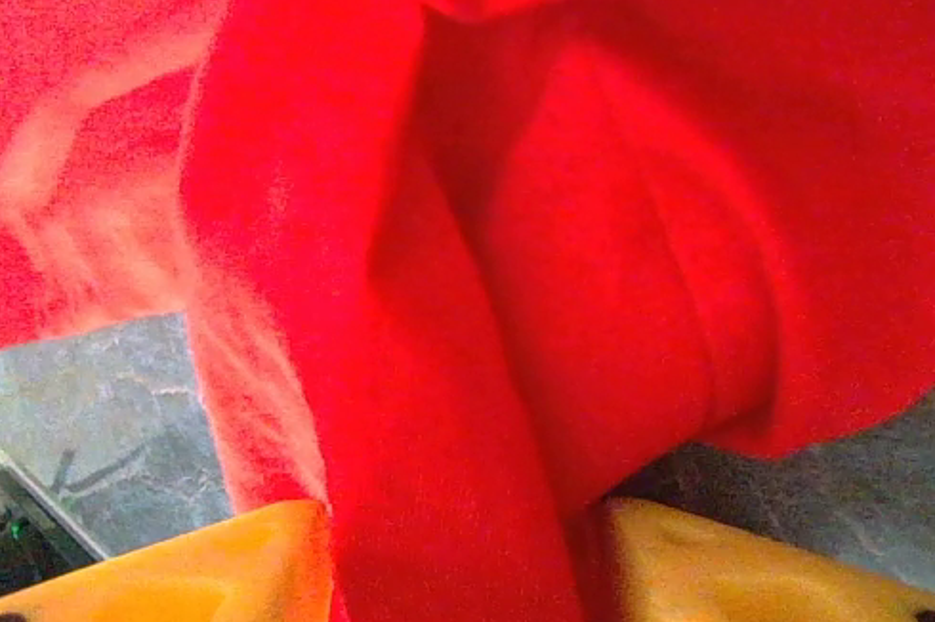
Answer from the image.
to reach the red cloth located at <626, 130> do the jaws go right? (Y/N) Y
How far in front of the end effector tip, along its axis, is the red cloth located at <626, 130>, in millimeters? 24 millimeters in the pointing direction.
